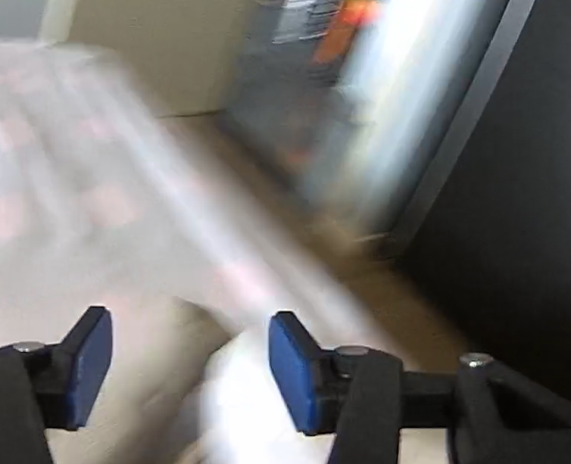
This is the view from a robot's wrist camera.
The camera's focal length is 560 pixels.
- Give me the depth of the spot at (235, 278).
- approximately 59.8 centimetres
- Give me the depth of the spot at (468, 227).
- approximately 152.9 centimetres
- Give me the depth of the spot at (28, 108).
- approximately 71.3 centimetres
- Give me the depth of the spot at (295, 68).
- approximately 338.9 centimetres
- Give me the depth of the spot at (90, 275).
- approximately 50.6 centimetres
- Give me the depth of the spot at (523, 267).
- approximately 141.3 centimetres
